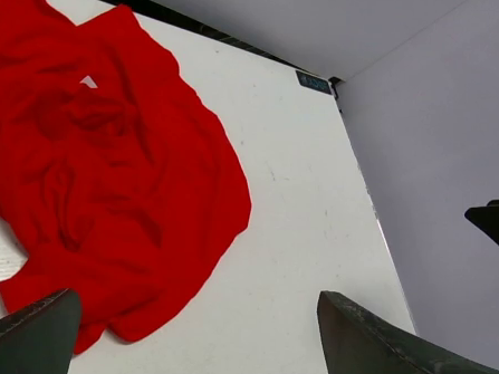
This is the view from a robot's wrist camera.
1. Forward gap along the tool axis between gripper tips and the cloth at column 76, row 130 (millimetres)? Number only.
300
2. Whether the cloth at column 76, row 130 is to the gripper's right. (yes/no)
No
